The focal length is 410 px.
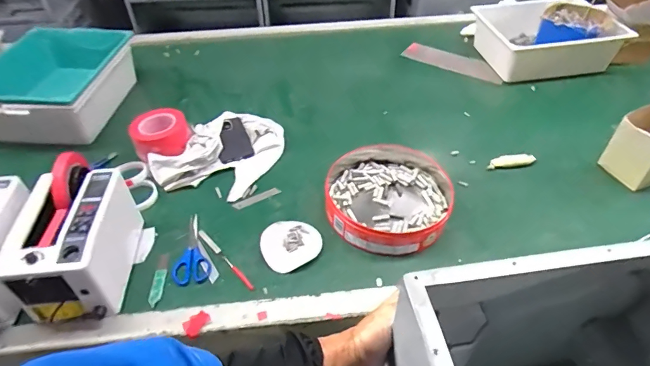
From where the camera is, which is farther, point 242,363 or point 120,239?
point 120,239

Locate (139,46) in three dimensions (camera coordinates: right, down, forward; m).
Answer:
(-0.621, -0.456, 1.385)

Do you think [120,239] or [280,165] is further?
[280,165]

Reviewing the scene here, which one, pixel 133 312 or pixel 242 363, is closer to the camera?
pixel 242 363

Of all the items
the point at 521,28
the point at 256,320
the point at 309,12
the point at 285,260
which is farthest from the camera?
the point at 309,12

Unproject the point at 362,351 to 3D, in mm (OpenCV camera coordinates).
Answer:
(42, 186, 456)

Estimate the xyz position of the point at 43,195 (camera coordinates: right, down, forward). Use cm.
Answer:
(-49.7, 2.3, 73.1)

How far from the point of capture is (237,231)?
0.842 m

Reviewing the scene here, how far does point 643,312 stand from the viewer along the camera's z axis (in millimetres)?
476

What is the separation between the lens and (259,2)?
1.623 metres

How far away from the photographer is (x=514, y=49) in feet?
3.561

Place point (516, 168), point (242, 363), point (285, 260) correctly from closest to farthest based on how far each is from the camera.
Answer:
point (242, 363) < point (285, 260) < point (516, 168)

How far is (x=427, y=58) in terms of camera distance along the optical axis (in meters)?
1.255

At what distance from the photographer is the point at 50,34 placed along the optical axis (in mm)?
1220

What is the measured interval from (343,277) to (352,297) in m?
0.064

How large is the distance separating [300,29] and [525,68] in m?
0.742

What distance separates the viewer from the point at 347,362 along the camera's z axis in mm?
451

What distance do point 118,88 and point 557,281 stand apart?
1.154m

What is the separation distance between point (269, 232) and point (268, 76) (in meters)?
0.830

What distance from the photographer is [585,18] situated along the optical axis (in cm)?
109.3

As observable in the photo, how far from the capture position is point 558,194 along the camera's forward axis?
854mm

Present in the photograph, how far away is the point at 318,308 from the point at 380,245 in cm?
16.5

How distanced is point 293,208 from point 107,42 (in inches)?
34.16
